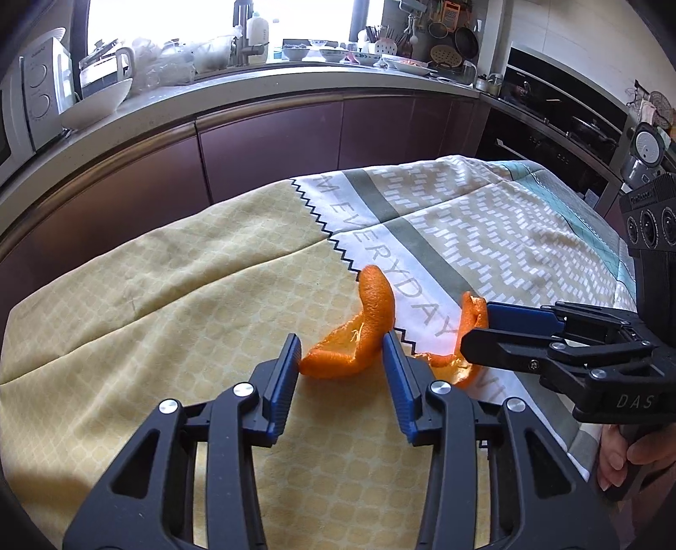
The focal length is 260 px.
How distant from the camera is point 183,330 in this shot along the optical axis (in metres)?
0.129

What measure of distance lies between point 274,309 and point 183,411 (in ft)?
0.282

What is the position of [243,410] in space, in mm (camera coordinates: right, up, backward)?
(-31, -43, -71)

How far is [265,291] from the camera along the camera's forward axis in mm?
154

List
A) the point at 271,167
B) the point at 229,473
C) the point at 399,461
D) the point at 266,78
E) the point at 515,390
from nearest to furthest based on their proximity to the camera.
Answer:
the point at 229,473 < the point at 399,461 < the point at 515,390 < the point at 266,78 < the point at 271,167

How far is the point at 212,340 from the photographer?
0.425 ft

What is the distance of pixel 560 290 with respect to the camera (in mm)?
186

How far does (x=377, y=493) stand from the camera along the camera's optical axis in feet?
0.285

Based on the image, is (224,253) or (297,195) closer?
(224,253)

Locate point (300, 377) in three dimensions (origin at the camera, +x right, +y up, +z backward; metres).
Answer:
(-0.020, -0.052, -0.123)

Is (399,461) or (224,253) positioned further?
(224,253)

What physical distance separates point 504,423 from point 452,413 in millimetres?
19

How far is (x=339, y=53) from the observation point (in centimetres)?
78.7

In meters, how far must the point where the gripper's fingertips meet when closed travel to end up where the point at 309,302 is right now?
0.035

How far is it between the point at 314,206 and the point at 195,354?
14.1 cm

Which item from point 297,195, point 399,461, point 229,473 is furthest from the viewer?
point 297,195

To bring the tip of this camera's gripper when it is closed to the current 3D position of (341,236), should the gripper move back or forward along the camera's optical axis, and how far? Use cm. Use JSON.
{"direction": "forward", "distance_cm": 5.9}

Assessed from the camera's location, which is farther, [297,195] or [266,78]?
[266,78]

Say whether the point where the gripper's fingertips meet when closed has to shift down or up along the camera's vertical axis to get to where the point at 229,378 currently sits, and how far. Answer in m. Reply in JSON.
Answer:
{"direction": "down", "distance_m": 0.019}

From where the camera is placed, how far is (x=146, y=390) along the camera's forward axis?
101 millimetres

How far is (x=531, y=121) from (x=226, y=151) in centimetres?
138.3

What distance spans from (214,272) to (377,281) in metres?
0.104

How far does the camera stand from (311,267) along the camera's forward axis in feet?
0.563

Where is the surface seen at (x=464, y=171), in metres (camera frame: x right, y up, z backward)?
(0.153, 0.127, -0.281)

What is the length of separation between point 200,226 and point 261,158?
0.330 m

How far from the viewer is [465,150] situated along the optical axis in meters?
1.208

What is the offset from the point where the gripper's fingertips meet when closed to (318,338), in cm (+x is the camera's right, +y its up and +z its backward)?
(-1.2, 0.0, -0.9)
